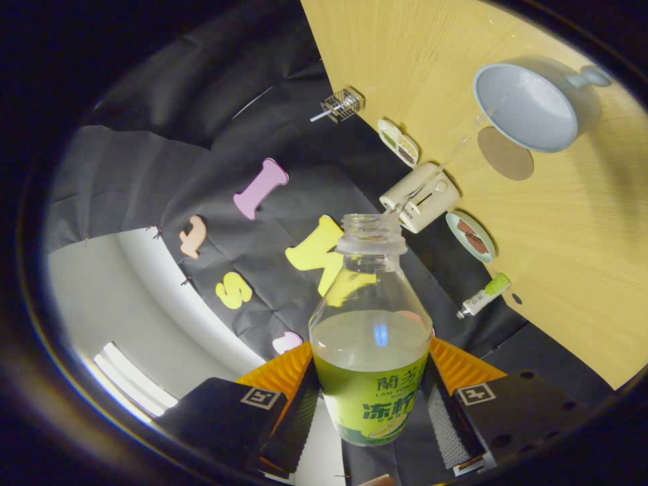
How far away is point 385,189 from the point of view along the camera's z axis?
2.390ft

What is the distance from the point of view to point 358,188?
0.758m

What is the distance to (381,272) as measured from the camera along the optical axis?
3.56 inches

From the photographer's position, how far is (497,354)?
0.591 m

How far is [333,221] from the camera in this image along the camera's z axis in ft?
2.643

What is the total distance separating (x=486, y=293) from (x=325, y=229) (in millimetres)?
618

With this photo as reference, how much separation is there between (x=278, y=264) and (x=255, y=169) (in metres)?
0.478

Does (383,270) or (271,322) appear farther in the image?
(271,322)

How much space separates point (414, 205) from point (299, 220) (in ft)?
1.620

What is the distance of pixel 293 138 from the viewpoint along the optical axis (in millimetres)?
797

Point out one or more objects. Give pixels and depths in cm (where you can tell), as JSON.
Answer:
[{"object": "round brown coaster", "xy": [505, 154], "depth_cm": 21.3}, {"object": "tilted clear plastic bottle", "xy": [370, 337]}, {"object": "pale blue cup", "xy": [527, 107]}]

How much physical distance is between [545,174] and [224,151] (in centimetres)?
117.1

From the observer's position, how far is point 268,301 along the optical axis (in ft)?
3.038

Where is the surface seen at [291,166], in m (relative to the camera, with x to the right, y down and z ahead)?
(-0.145, -0.350, 0.824)

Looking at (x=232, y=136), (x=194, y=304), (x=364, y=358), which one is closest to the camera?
(x=364, y=358)

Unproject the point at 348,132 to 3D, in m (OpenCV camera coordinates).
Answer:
(0.070, -0.480, 0.723)

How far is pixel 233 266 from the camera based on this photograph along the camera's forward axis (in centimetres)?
93.9

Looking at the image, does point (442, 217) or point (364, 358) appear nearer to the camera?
point (364, 358)
